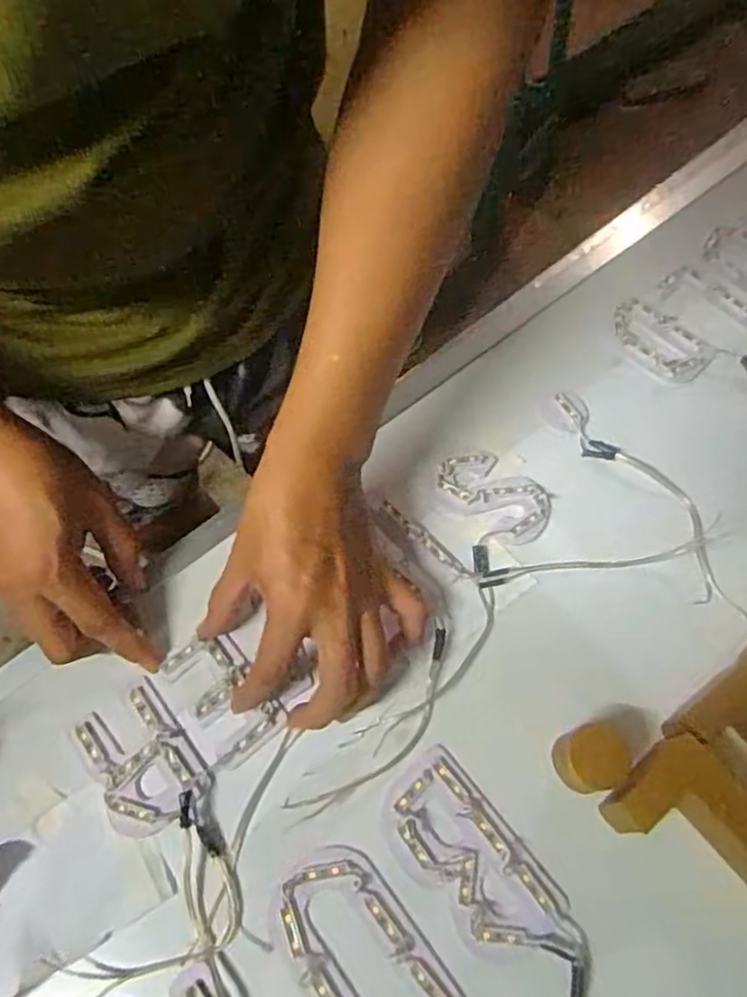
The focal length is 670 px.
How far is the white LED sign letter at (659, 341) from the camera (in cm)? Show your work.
Endpoints: (616, 309), (701, 373)
Real size ≈ 8.2 cm
Size in pixels = √((701 − 616)² + (373 − 309)²) = 106 px
Distance = focal length × real size / size in pixels = 670 × 8.2 / 106 = 51.8 cm
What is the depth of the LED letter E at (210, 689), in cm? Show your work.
Endpoints: (177, 649), (252, 753)
Real size ≈ 7.8 cm
Size in pixels = √((252 − 177)² + (753 − 649)²) = 128 px
Distance = focal length × real size / size in pixels = 670 × 7.8 / 128 = 40.8 cm
